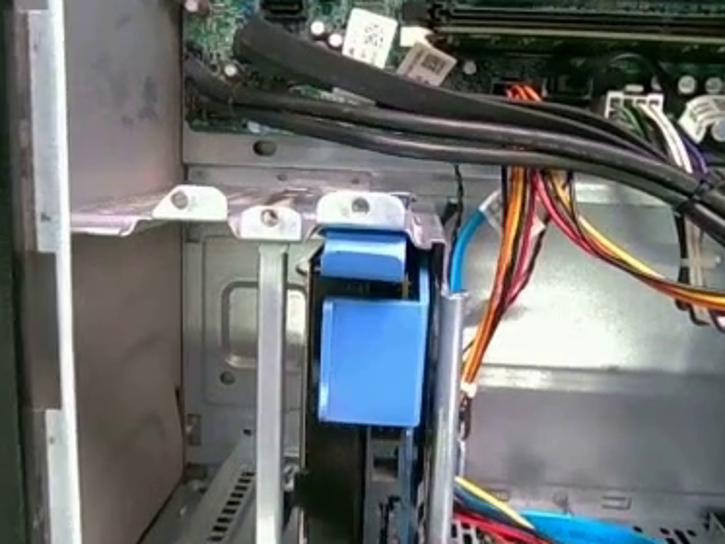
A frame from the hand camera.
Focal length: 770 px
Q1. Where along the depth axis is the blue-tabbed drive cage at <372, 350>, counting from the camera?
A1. 15.6 centimeters

